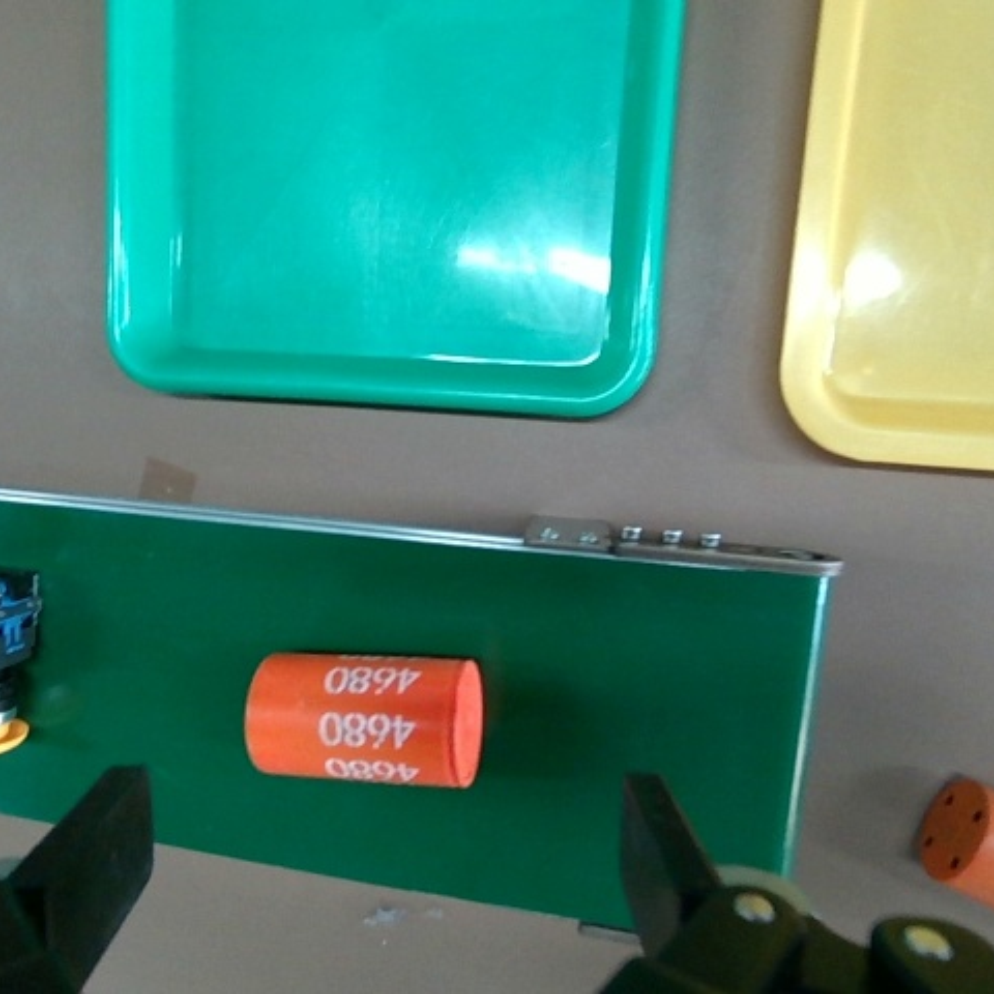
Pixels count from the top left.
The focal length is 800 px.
Prompt: Give the end-effector-frame move to the green tray at (384, 201), all three parts. Measure in cm. Tell me briefly.
Response: Go 1.6 cm left, 17.2 cm up and 22.4 cm forward.

Prompt: Tell me if the yellow tray at (945, 346) is further right than the fingers.
Response: Yep.

Prompt: which way to nudge the arm for the cylinder at (373, 719), left or right
Tell me briefly.
Response: Going by the photo, left.

Prompt: What is the remaining forward travel for the fingers to reach the cylinder at (373, 719), in cm? Tell me briefly.
Response: The cylinder at (373, 719): 11.8 cm.

Prompt: Please tell me if, in the camera image, the end effector must shift up or down to be aimed at the yellow tray at (945, 346). Tell me briefly.
Response: Move the hand up.

Prompt: Along the approach vector, what's the offset from the TCP to the yellow tray at (945, 346), in cm? Tell me briefly.
Response: About 17.3 cm.

